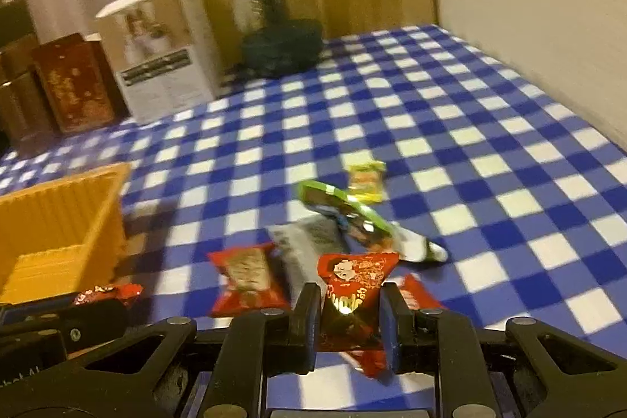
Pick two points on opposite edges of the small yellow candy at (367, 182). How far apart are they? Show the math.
Physical size ≈ 3.2 cm
Endpoints: (347, 184), (385, 182)
Size in pixels = √((385 − 347)² + (184 − 182)²) = 38 px
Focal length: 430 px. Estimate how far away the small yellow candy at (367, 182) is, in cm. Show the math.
Distance from the camera = focal length × physical size / size in pixels = 430 × 3.2 / 38 = 36.2 cm
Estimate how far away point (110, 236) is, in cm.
32.0
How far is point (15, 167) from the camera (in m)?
0.56
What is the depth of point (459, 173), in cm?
35.8
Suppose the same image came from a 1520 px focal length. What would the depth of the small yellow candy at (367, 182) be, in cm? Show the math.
Distance from the camera = focal length × physical size / size in pixels = 1520 × 3.2 / 38 = 128.0 cm
